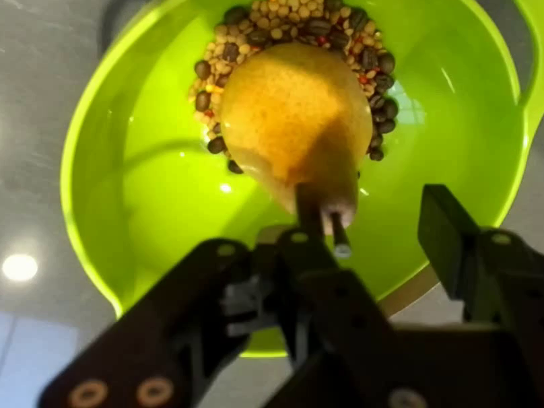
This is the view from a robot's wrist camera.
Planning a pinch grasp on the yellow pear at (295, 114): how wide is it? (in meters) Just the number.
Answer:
0.064
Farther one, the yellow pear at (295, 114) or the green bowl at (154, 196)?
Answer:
green bowl
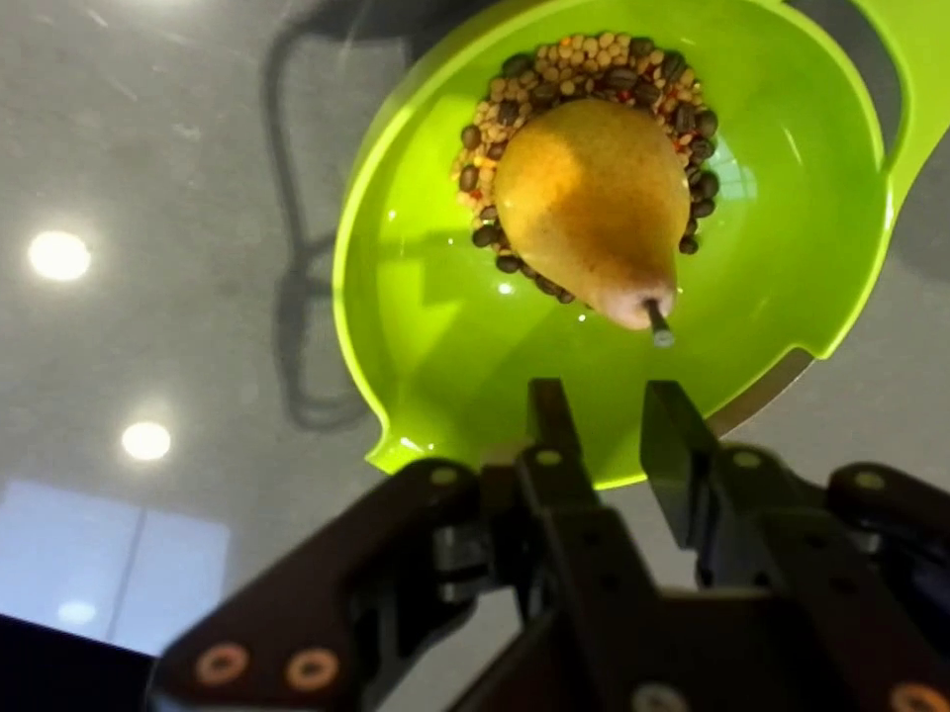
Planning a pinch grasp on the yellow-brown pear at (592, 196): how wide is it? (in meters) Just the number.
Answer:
0.068
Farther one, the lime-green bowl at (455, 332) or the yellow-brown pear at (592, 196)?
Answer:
lime-green bowl
